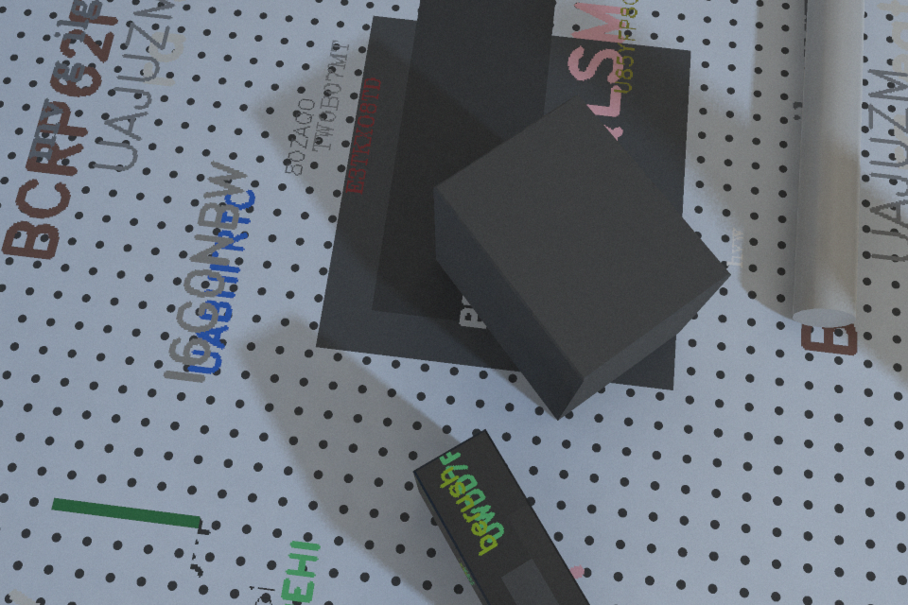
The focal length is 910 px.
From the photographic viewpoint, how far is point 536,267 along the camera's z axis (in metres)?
0.322

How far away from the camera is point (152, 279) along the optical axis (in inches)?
15.82

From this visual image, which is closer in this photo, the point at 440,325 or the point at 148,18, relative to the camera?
the point at 440,325

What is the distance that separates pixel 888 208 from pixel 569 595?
24.2 centimetres

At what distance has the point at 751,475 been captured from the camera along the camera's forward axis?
378mm

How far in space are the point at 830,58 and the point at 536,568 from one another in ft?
0.875

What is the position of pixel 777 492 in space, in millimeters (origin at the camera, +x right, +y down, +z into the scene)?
(133, 78, 376)

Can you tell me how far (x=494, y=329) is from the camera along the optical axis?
0.385 meters

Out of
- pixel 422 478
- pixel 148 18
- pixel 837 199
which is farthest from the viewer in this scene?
pixel 148 18

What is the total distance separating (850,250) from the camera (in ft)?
1.255

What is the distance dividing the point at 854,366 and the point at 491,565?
19.4 cm

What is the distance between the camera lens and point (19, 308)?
0.397 metres

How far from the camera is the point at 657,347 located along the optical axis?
1.279 ft

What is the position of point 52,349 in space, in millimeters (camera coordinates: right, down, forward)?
(-172, 20, 392)

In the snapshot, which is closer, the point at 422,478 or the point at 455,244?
the point at 422,478

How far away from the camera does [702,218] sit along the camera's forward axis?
412 mm

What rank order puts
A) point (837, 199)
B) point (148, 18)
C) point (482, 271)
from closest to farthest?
1. point (482, 271)
2. point (837, 199)
3. point (148, 18)

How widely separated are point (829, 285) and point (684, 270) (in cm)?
9.1

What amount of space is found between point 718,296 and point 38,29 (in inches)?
13.50

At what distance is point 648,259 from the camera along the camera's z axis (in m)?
0.323

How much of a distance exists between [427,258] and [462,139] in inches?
2.39

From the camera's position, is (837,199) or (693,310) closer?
(693,310)

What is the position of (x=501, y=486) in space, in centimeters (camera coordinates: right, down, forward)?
(1.6, 6.1, 30.5)
